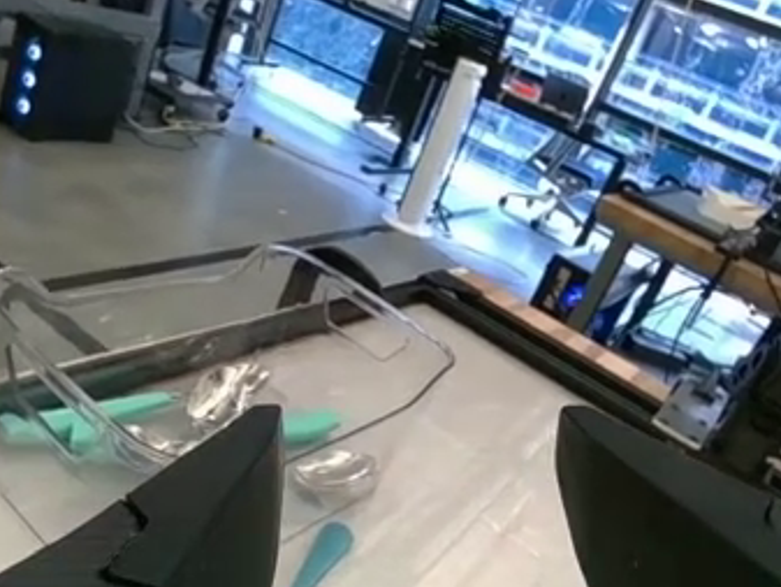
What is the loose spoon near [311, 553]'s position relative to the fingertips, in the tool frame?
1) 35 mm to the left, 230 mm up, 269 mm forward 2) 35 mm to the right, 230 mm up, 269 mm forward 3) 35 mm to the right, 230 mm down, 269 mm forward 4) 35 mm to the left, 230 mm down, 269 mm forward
4
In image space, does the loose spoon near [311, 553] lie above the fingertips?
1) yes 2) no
2
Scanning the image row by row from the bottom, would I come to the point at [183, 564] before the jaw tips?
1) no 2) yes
2
